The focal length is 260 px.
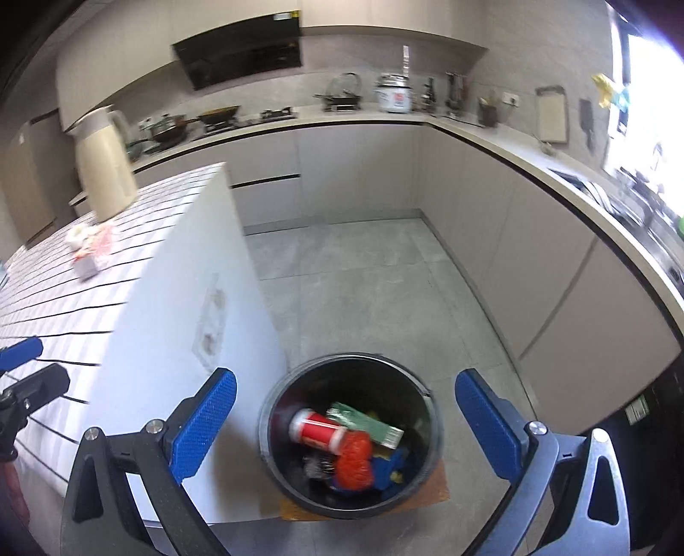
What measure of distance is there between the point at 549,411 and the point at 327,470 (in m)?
0.918

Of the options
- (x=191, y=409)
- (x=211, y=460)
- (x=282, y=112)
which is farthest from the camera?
(x=282, y=112)

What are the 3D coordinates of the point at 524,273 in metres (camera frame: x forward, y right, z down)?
(0.864, 0.711, -0.085)

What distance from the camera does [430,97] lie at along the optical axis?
4.808ft

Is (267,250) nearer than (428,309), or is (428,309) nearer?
(428,309)

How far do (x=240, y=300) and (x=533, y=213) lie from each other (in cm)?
100.0

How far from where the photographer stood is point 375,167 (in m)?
1.576

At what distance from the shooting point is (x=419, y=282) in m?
1.423

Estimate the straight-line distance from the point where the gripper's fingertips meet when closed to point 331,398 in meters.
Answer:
0.329

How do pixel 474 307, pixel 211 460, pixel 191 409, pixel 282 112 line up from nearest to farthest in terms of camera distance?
pixel 191 409 → pixel 211 460 → pixel 474 307 → pixel 282 112

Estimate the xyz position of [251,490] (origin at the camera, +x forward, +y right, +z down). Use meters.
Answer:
(0.404, -0.191, 0.400)

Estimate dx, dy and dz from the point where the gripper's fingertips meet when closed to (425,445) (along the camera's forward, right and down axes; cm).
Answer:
(17.9, 11.0, 17.0)

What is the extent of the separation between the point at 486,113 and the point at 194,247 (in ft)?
6.301

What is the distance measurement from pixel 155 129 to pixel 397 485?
2.308 m

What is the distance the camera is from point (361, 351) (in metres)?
1.138

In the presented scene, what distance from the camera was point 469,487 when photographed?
26.76 inches

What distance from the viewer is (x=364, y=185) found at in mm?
1672

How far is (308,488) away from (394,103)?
73.00 inches

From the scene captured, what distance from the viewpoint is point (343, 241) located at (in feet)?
5.630

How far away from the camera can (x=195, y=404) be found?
7.6 centimetres

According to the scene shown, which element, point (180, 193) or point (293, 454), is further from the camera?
point (180, 193)

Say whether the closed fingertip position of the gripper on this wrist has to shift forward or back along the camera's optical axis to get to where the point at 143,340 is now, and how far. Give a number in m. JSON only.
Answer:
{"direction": "forward", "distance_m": 0.094}

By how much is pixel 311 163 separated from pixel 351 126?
0.347 m

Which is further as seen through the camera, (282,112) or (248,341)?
(282,112)

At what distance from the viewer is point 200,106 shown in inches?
56.90

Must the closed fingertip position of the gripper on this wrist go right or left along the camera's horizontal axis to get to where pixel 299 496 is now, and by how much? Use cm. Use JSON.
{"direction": "left", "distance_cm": 5.5}

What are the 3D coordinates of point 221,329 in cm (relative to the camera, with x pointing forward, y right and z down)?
(45.6, -23.4, 6.5)
